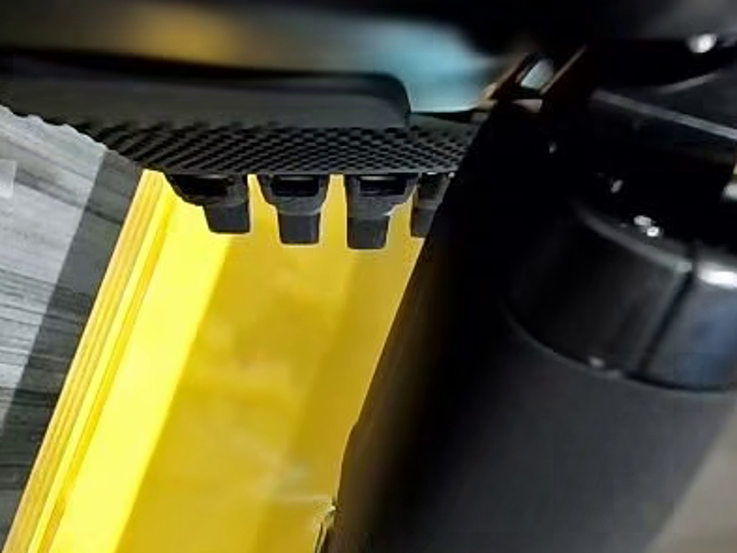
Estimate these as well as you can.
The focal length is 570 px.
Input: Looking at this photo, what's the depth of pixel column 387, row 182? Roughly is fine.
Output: 152 millimetres
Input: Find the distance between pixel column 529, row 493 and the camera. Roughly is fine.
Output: 63 millimetres
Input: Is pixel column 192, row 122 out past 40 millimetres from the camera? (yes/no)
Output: yes
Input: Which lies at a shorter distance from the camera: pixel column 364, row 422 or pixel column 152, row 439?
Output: pixel column 364, row 422
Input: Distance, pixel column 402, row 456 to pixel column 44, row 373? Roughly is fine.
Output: 705 millimetres
